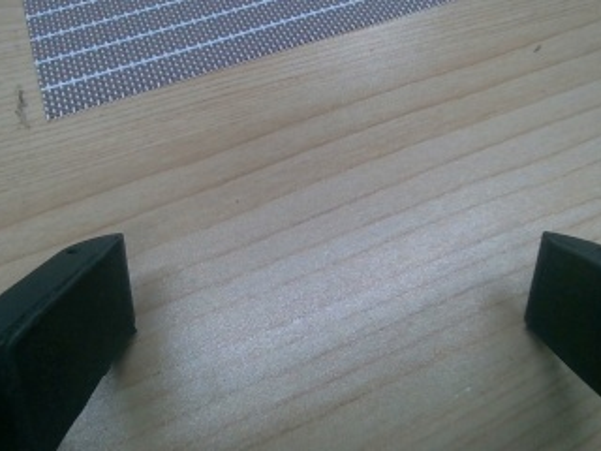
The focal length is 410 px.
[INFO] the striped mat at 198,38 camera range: 13.9 cm
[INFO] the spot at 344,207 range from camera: 11.2 cm
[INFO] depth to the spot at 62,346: 6.2 cm
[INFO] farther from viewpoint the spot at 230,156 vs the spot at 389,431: The spot at 230,156
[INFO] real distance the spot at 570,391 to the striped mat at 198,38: 14.7 cm
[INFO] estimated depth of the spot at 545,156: 12.0 cm
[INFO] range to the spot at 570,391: 9.4 cm
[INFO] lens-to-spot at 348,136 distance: 12.2 cm
